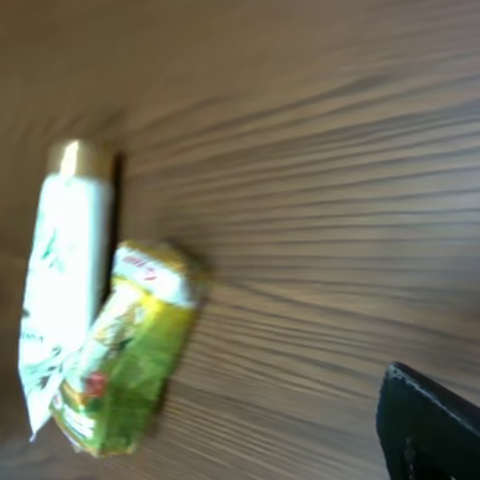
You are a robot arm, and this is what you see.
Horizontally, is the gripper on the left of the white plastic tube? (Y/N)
N

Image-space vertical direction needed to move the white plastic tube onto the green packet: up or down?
down

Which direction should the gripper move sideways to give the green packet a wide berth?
right

